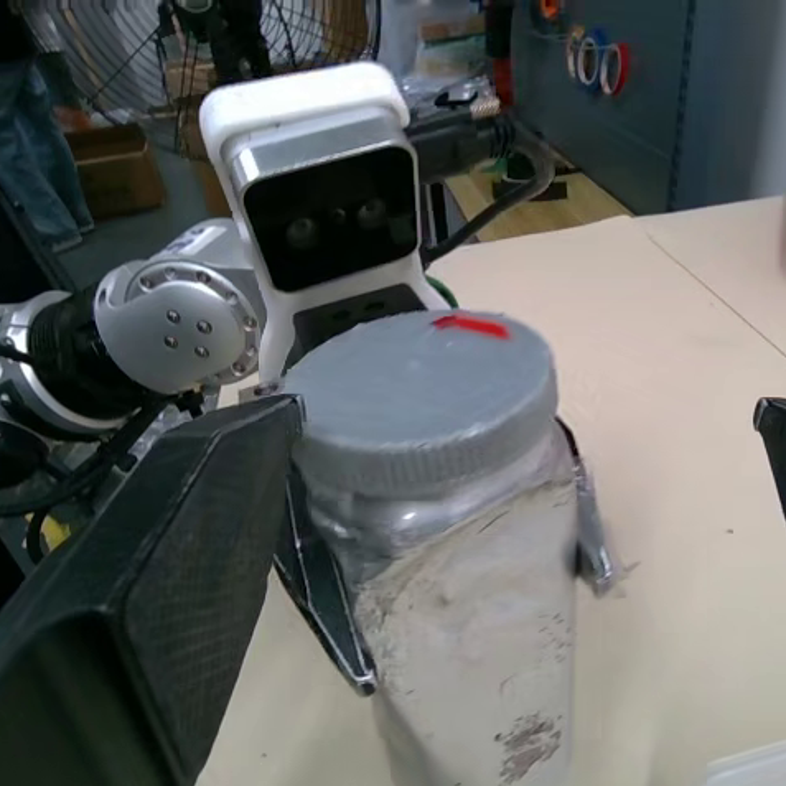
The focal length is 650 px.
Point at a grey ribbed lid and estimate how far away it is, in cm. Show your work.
Location: (421, 404)
Edges: (307, 424), (555, 378)
Apparent size = sqrt((555 - 307)**2 + (424 - 378)**2) = 252 px
True size ~ 4.2 cm
Distance from the camera = focal length * true size / apparent size = 650 * 4.2 / 252 = 10.8 cm
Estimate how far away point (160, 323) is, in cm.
23.8
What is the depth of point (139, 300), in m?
0.233
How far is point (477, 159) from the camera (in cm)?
17.4
